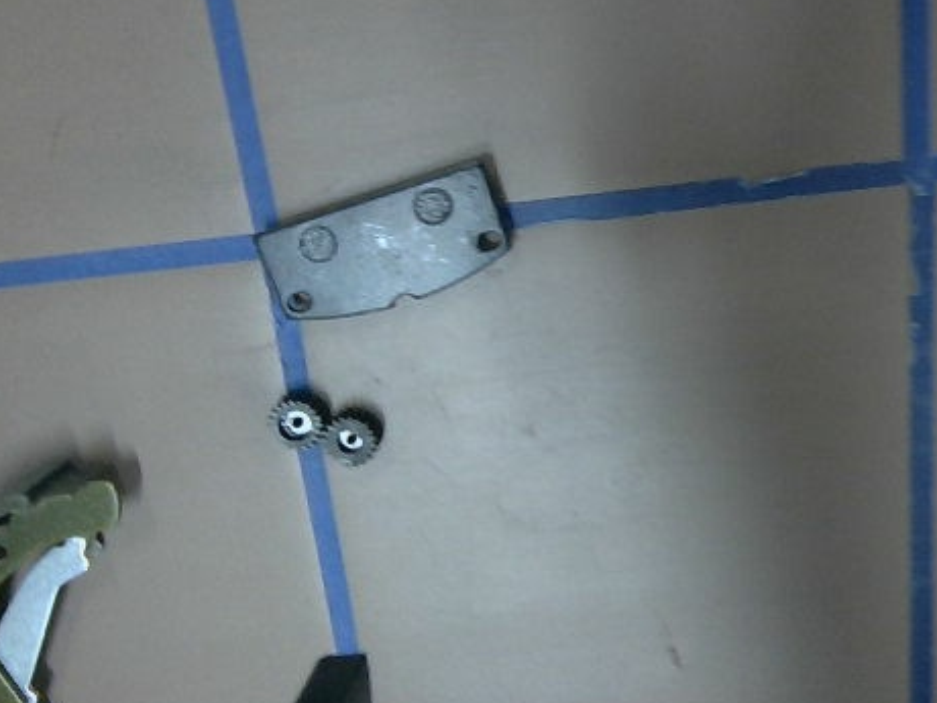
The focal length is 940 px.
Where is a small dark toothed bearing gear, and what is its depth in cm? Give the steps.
Location: (355, 428)
Opposite edges: (333, 457), (373, 417)
Size in the image = √((373 - 333)² + (457 - 417)²) = 57 px
Actual size ≈ 2.2 cm
Distance from the camera = focal length · actual size / size in the image = 940 · 2.2 / 57 = 36.3 cm
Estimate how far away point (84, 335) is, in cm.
36.9
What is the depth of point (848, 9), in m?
0.328
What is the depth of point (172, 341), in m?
0.368
